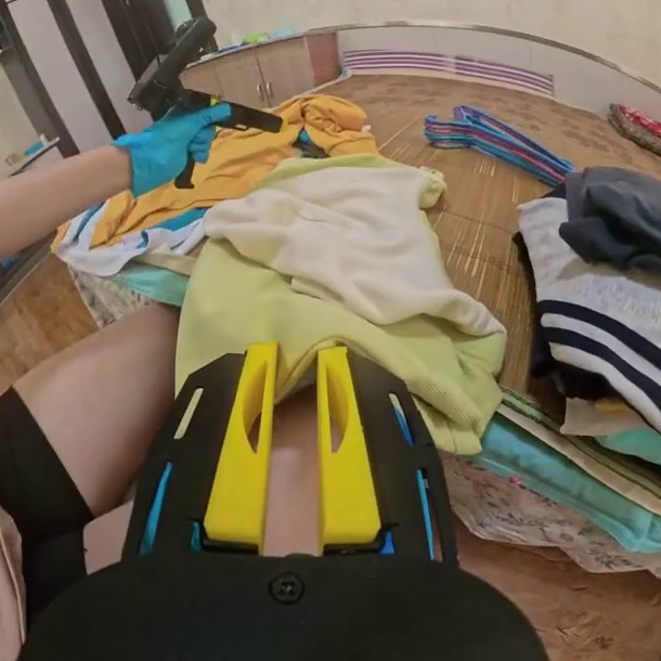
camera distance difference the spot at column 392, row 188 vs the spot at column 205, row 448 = 37.0 centimetres
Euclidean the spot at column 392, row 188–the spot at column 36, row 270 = 325.7 centimetres
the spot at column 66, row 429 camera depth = 24.3 centimetres
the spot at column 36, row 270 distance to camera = 196.8 centimetres
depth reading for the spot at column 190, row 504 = 5.7 centimetres
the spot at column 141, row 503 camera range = 5.4 centimetres
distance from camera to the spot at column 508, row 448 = 25.7 centimetres
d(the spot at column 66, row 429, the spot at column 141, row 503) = 32.0 centimetres
